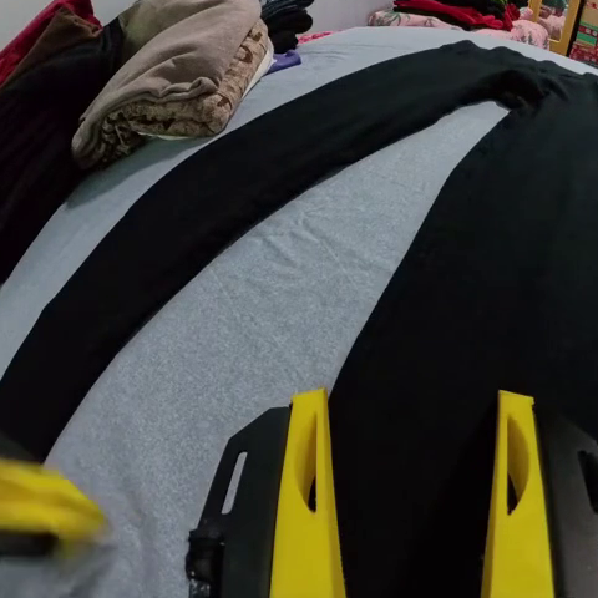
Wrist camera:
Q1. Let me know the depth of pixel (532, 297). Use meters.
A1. 0.132 meters from the camera.

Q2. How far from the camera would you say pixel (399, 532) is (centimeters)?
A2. Pixel (399, 532) sits about 9.6 centimeters away.

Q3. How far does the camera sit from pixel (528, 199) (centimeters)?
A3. 17.1 centimeters.

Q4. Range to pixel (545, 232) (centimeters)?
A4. Pixel (545, 232) sits about 15.3 centimeters away.

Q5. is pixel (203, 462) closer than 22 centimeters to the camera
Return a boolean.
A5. true

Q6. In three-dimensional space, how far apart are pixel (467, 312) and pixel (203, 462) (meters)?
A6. Roughly 0.133 meters.

